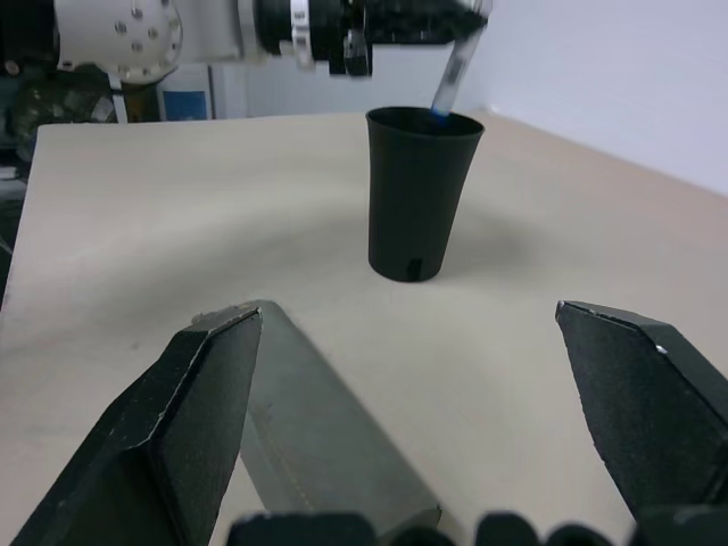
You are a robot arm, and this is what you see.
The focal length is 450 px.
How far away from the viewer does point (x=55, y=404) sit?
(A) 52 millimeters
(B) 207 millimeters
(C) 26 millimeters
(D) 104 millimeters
(B) 207 millimeters

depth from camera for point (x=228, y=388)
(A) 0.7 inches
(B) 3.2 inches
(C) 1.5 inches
(B) 3.2 inches

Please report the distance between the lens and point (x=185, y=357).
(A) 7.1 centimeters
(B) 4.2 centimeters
(A) 7.1 centimeters

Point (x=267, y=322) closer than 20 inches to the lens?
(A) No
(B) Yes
(B) Yes

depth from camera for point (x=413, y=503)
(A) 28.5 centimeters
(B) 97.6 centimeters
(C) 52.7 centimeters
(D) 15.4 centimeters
(D) 15.4 centimeters

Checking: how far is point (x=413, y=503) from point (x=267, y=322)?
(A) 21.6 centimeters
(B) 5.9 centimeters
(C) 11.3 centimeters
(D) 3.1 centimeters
(C) 11.3 centimeters

